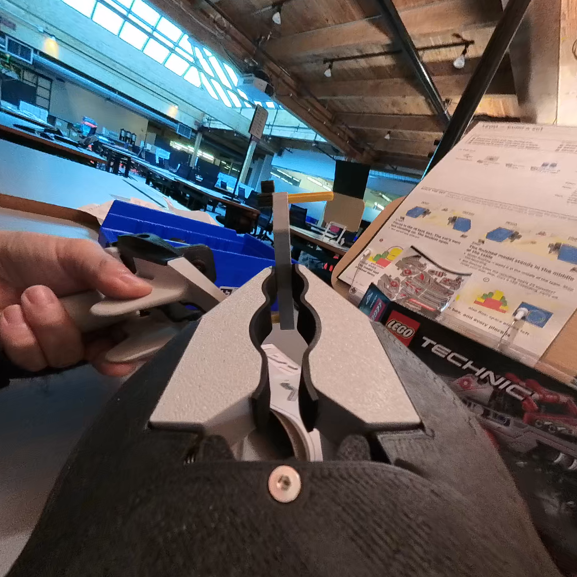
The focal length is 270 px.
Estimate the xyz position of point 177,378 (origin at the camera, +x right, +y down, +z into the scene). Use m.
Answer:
(-0.030, 0.024, 0.073)

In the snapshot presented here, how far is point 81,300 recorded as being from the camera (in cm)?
16.5

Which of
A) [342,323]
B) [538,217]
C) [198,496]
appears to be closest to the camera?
[198,496]

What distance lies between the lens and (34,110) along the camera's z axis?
4425 mm

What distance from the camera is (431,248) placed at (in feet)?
1.46

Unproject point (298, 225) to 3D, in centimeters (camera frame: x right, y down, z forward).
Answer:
(17.4, -107.7, 474.2)

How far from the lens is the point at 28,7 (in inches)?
163.90

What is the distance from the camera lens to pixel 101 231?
44.5 centimetres

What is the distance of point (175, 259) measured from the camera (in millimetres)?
170

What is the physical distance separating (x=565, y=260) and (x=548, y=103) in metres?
3.93

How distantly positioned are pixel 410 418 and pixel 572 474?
266 millimetres

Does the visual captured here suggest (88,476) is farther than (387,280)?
No

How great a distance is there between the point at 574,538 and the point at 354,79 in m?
6.21

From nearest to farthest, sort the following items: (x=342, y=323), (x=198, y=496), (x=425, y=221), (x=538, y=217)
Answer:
(x=198, y=496) → (x=342, y=323) → (x=538, y=217) → (x=425, y=221)

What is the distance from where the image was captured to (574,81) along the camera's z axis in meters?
2.57

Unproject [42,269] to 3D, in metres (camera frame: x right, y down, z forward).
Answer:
(-0.145, -0.011, 0.160)

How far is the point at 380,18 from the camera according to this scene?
339.0 cm

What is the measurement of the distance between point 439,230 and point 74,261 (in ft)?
1.57

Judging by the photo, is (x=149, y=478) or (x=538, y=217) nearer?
(x=149, y=478)

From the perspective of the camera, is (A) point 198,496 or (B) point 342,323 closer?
(A) point 198,496

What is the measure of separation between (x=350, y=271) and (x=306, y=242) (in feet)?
6.17

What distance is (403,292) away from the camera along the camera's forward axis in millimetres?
421

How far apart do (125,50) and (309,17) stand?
3.37 meters
